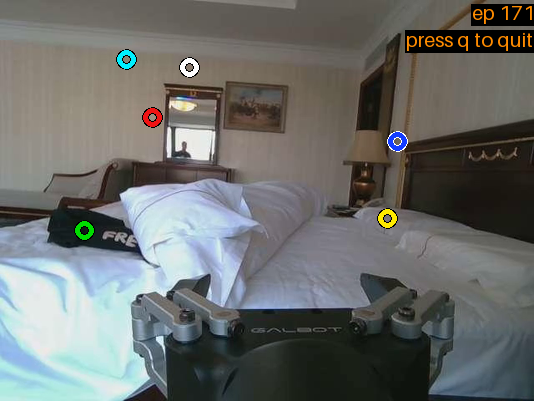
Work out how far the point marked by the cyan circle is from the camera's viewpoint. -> 4.07 m
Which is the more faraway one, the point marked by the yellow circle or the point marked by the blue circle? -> the point marked by the blue circle
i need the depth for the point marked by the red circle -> 4.15 m
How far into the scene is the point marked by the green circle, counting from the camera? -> 1.00 m
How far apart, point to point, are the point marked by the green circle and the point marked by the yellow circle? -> 1.63 m
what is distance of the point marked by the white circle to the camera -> 4.11 m
